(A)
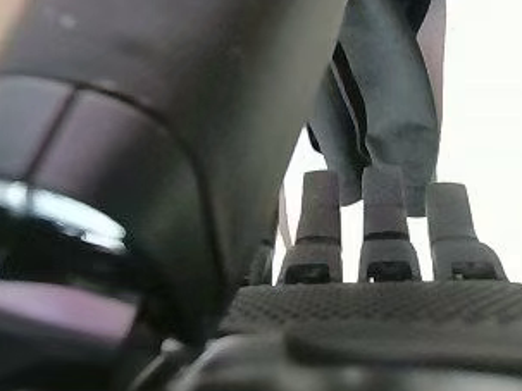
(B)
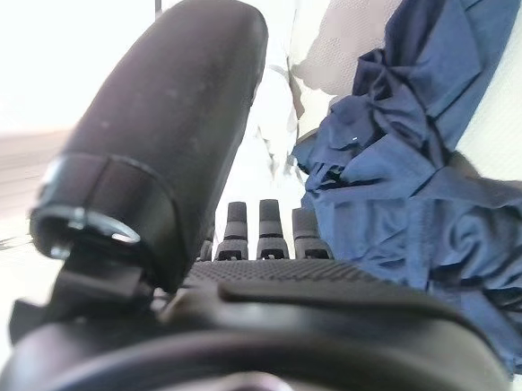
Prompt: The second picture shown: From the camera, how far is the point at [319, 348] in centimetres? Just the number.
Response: 4.5

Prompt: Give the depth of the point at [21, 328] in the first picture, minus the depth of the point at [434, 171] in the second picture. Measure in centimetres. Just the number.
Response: -20.8

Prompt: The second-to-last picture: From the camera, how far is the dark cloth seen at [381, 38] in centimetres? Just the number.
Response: 32.8

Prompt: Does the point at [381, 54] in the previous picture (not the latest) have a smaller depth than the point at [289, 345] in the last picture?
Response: no

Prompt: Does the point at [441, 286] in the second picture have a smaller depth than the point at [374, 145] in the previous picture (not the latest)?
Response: yes

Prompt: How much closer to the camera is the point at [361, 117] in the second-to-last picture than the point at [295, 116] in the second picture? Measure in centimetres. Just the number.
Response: 6.1

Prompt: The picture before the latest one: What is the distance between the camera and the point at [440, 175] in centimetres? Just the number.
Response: 33.5

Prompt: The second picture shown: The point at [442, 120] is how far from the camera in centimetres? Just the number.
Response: 26.0

